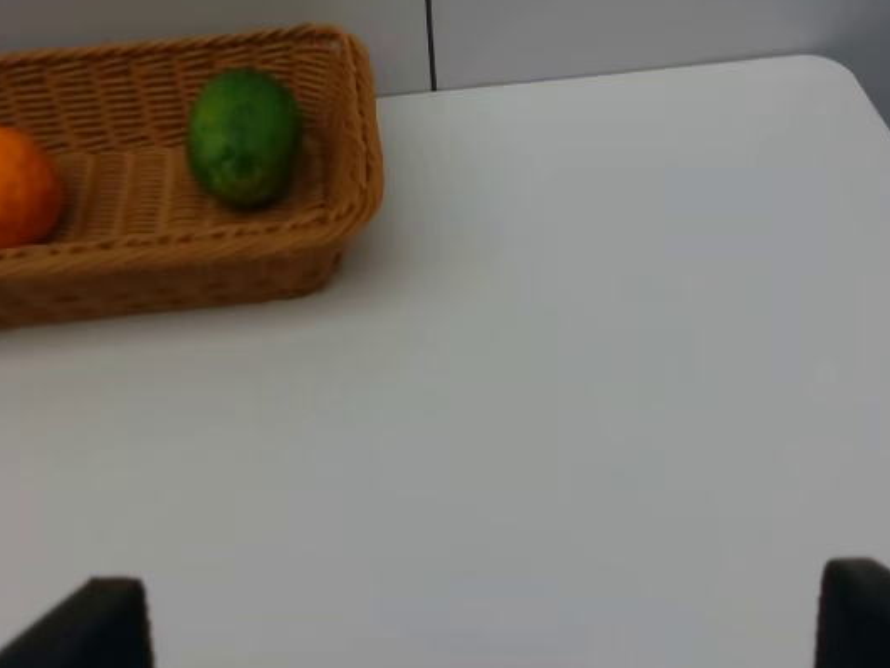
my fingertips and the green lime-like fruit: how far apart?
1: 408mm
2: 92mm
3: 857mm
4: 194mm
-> 1
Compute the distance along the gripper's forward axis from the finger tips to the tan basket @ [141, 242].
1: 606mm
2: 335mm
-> 2
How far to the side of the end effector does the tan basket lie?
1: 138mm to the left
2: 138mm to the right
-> 1
